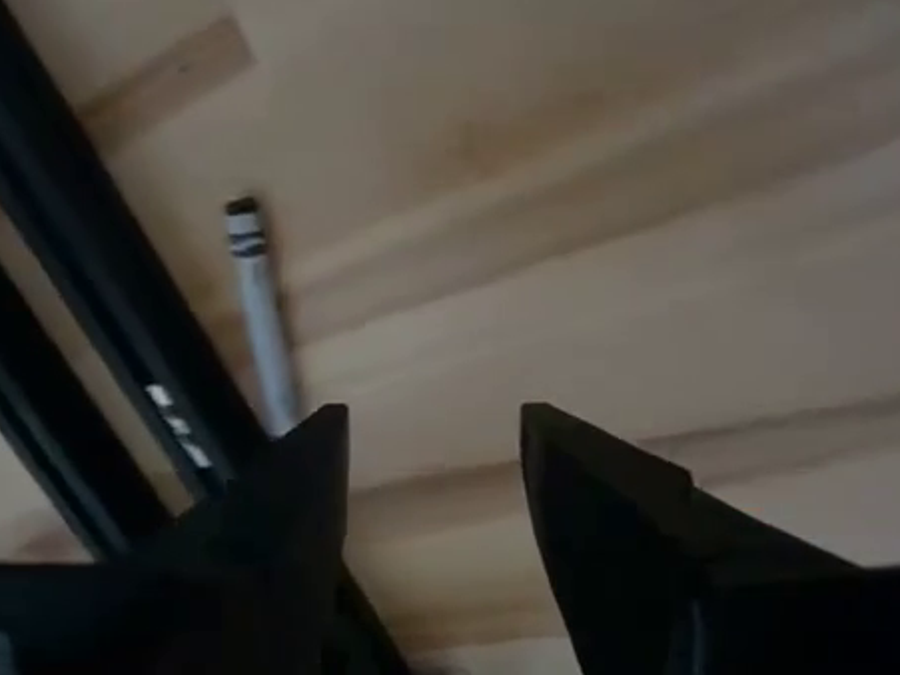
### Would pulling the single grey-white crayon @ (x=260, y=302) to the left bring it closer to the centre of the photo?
no

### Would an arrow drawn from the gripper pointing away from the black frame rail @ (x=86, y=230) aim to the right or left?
right

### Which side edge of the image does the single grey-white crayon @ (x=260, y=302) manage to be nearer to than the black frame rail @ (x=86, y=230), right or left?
right

